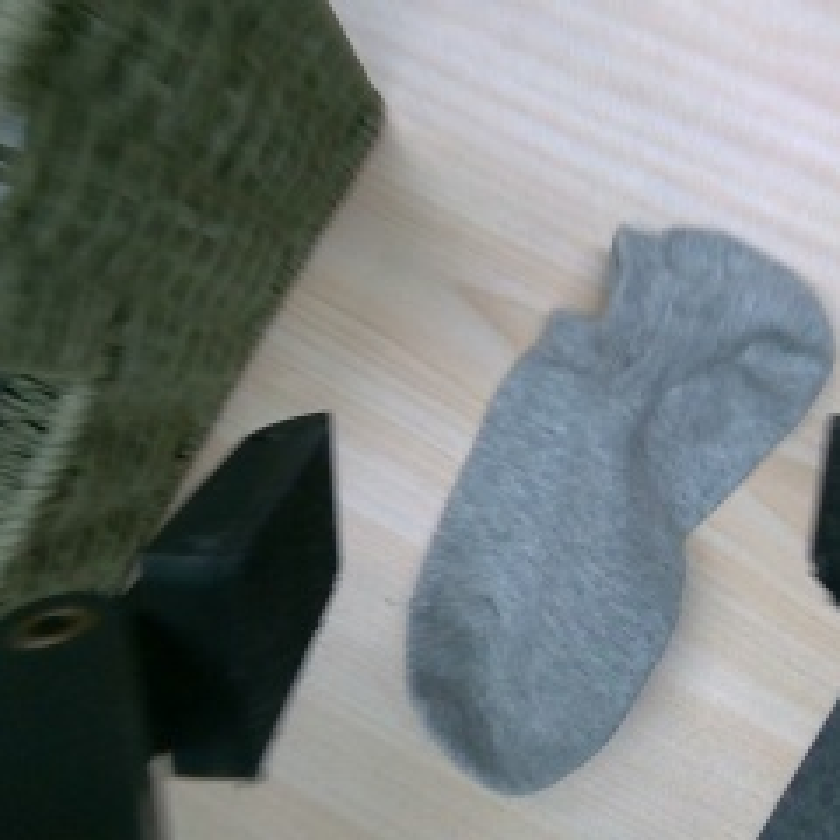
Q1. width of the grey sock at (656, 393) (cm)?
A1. Roughly 6.3 cm

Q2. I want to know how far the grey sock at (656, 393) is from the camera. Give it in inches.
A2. Roughly 8.0 in

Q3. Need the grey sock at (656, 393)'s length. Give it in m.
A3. Roughly 0.155 m

